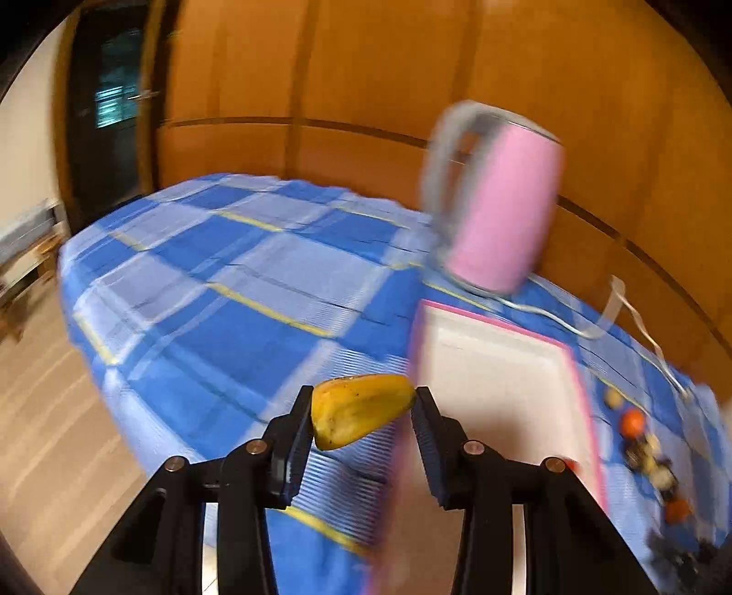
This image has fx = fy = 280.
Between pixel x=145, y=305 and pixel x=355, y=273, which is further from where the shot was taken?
pixel x=355, y=273
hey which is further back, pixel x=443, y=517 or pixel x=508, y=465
pixel x=443, y=517
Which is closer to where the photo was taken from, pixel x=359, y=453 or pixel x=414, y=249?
pixel x=359, y=453
